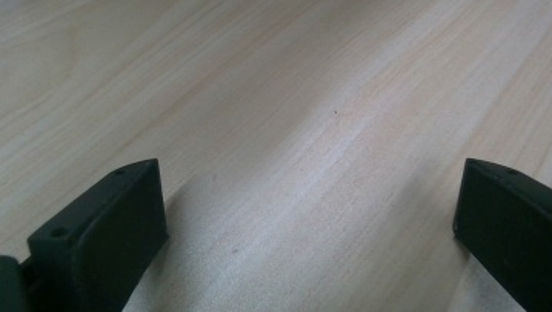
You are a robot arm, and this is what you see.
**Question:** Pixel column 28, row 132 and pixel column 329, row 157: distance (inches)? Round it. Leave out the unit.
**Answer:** 4

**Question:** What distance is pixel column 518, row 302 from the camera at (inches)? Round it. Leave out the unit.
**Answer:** 3

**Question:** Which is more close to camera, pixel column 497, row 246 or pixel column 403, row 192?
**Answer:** pixel column 497, row 246

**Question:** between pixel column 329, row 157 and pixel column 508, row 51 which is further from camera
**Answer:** pixel column 508, row 51

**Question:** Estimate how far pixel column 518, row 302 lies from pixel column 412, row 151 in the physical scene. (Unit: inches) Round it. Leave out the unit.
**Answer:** 2

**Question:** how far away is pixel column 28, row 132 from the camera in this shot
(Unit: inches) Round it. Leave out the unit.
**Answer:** 5

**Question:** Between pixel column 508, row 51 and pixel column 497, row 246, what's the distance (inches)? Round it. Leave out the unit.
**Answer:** 4

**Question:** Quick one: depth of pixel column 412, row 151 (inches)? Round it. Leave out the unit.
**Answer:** 5

